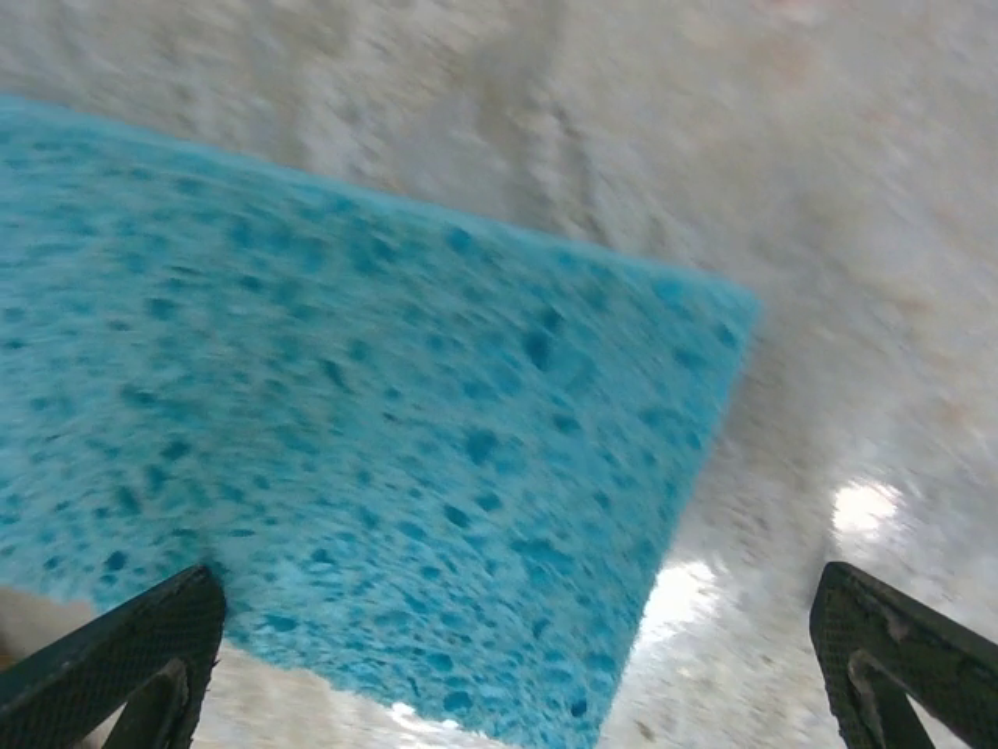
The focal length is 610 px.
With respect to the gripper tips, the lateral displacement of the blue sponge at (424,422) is 14 millimeters to the left.
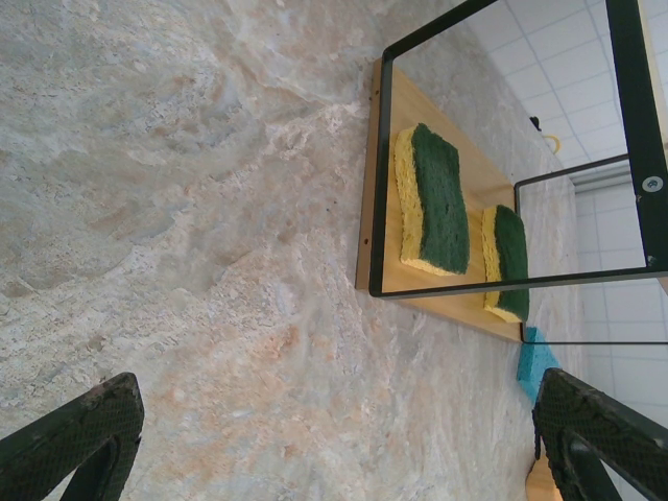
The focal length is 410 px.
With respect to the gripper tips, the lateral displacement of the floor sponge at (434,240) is 74 millimeters to the right.
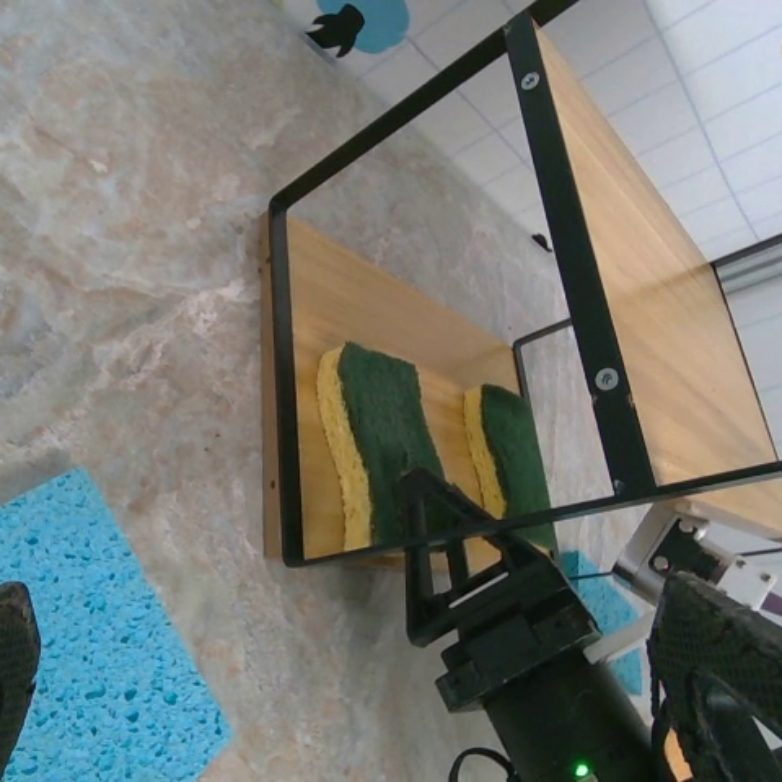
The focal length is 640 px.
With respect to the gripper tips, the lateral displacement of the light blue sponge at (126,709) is 74 millimeters to the left.
